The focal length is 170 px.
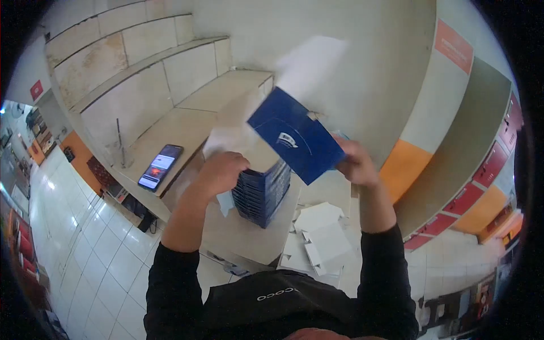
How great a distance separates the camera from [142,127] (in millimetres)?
568

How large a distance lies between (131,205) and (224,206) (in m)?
1.478

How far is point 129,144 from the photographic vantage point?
50.7 cm

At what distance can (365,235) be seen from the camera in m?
0.322

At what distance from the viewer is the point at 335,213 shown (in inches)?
32.50

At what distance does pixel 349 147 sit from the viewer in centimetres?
25.5

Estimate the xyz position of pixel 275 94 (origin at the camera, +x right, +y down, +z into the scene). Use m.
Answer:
(0.017, -0.086, 0.188)

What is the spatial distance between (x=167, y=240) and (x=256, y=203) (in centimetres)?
25.5

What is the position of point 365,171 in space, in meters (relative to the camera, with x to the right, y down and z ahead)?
(0.178, 0.004, 0.261)

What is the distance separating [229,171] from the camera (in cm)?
32.8

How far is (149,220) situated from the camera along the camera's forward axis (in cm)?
131.0

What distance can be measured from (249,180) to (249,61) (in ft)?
2.886

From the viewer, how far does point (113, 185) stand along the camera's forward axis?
1.383m

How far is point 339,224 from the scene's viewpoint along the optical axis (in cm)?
77.8

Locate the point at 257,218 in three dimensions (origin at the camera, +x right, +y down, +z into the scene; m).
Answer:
(-0.010, 0.153, 0.524)
